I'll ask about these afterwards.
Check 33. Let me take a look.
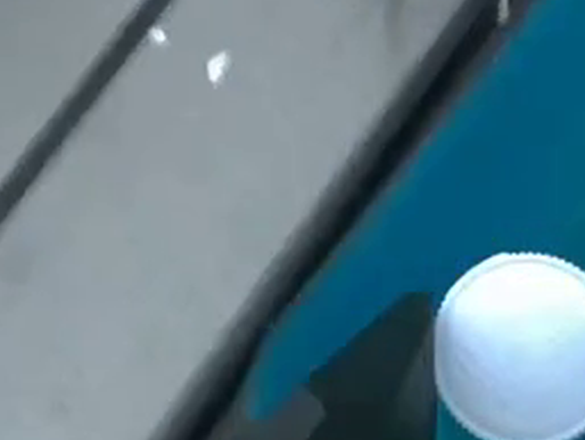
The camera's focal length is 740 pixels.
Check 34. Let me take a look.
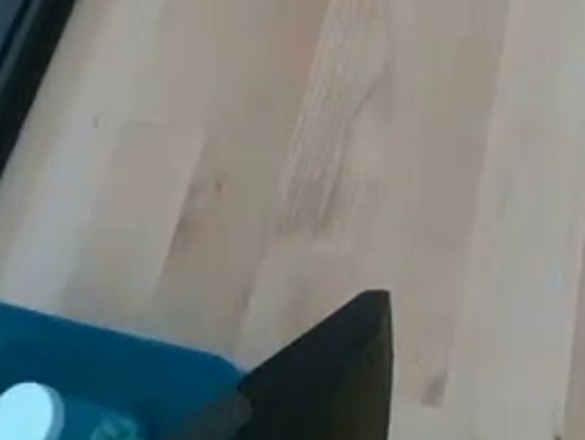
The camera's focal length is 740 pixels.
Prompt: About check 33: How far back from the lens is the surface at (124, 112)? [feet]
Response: 4.7

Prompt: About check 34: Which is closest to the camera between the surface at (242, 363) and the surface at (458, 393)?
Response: surface at (458, 393)

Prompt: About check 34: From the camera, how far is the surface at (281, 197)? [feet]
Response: 1.1

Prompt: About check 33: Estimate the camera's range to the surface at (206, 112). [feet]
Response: 4.4

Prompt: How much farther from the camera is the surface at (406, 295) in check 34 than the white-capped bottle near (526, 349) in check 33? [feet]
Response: 0.7

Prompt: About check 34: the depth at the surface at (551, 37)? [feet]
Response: 1.0

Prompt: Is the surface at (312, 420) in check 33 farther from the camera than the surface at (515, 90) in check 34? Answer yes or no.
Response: No

